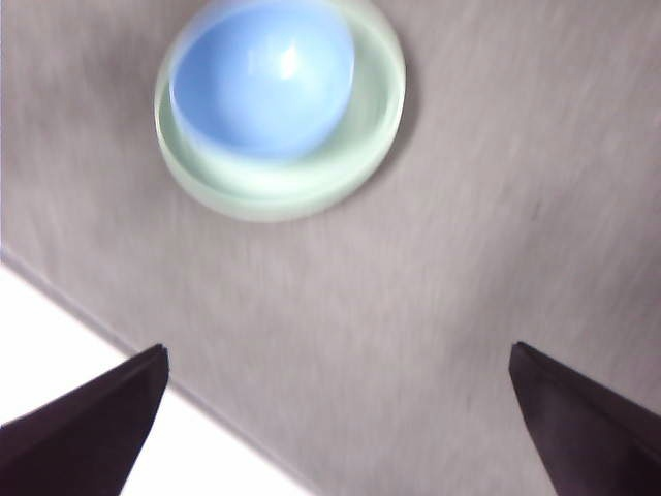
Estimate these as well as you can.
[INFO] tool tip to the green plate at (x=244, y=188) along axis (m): 0.256
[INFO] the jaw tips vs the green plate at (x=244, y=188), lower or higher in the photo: lower
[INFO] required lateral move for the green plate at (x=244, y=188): left
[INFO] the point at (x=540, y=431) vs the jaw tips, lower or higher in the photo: lower
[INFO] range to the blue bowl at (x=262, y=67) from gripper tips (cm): 32.2
